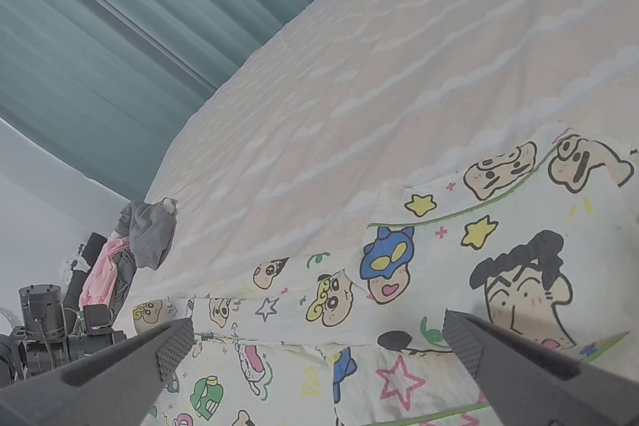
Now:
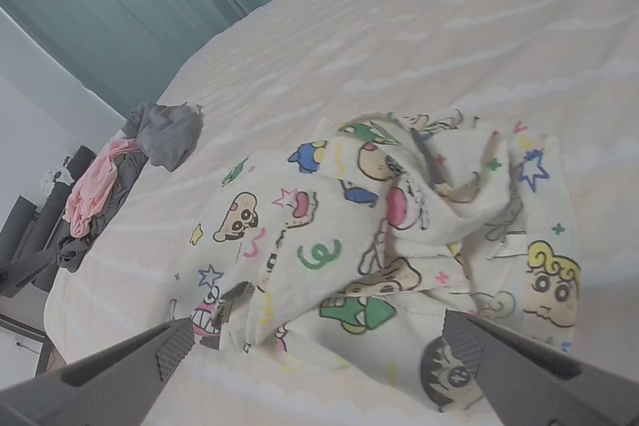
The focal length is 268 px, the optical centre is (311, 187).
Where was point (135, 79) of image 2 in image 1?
[131, 165]
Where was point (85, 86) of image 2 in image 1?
[87, 177]
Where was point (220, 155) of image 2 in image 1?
[184, 258]
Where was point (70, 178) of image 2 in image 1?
[86, 265]
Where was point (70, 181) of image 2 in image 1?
[86, 270]
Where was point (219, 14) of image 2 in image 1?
[193, 94]
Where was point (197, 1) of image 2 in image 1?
[170, 86]
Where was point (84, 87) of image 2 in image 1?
[86, 178]
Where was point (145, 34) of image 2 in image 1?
[131, 123]
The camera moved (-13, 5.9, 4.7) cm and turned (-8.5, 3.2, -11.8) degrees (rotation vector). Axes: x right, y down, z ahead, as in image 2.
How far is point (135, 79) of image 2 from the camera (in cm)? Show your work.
Match in image 1: (131, 165)
Lens distortion: too large to triangulate
Estimated depth ~ 181.7 cm
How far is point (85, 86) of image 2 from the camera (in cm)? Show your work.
Match in image 1: (87, 177)
Lens distortion: too large to triangulate
Estimated depth ~ 184.1 cm
